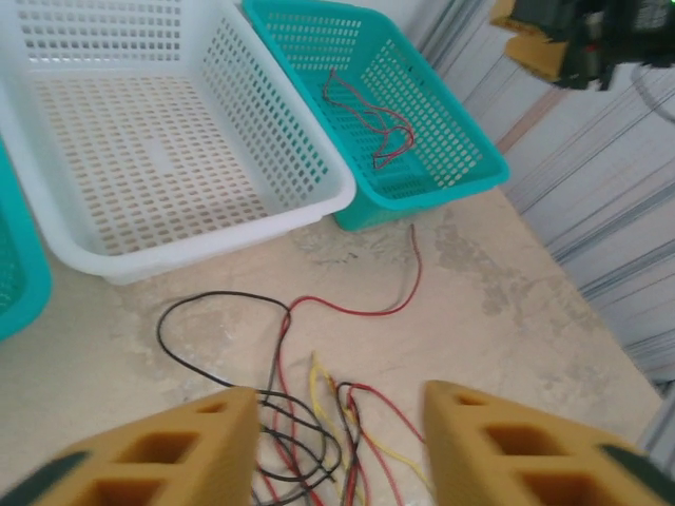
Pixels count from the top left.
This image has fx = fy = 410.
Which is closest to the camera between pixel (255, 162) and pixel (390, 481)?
pixel (390, 481)

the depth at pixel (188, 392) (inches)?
13.6 inches

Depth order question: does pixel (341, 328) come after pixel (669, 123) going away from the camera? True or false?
false

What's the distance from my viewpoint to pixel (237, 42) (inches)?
18.9 inches

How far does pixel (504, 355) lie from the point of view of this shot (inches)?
20.4 inches

